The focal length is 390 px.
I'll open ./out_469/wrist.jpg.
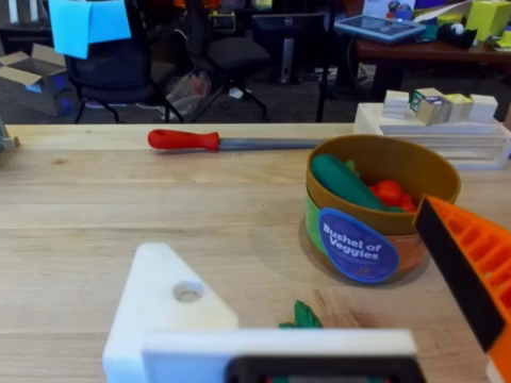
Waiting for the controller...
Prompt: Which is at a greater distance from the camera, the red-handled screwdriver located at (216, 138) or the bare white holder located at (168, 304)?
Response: the red-handled screwdriver

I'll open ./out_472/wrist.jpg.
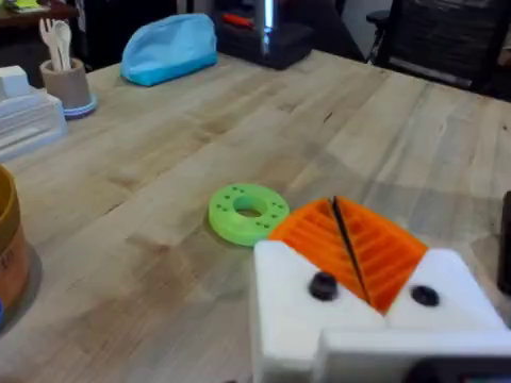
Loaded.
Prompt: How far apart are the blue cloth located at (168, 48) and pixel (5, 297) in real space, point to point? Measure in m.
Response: about 0.546 metres

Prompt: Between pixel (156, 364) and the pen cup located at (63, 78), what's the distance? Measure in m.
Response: about 0.426 metres

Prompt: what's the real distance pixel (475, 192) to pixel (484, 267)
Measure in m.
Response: about 0.152 metres

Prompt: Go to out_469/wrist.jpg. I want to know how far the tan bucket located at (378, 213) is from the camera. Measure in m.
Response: about 0.317 metres

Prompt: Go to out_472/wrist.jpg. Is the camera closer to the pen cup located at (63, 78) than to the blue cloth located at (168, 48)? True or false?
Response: true

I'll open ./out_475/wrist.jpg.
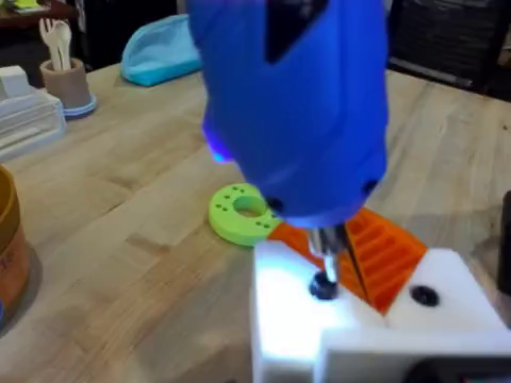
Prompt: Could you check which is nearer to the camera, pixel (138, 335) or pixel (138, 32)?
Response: pixel (138, 335)

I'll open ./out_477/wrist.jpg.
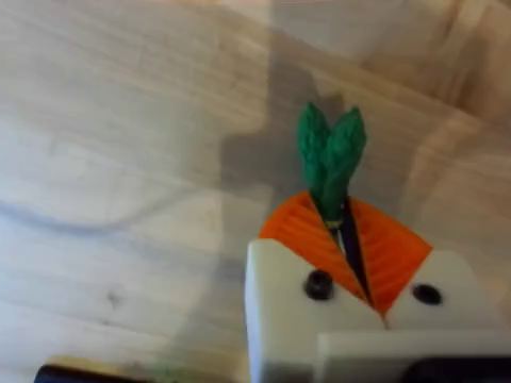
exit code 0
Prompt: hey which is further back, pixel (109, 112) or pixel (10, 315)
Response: pixel (10, 315)

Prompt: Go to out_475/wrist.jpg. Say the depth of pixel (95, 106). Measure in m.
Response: about 0.586 metres

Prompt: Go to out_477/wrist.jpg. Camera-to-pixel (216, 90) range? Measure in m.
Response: about 0.191 metres

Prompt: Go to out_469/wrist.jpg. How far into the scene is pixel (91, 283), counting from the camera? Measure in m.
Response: about 0.371 metres

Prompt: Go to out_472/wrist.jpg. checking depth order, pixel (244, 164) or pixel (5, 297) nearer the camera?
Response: pixel (5, 297)

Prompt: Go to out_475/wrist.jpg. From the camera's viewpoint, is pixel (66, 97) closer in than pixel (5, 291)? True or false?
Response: false

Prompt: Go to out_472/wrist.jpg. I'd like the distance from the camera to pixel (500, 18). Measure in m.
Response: about 1.536 metres

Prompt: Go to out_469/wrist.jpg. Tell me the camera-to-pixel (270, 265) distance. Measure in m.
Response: about 0.398 metres

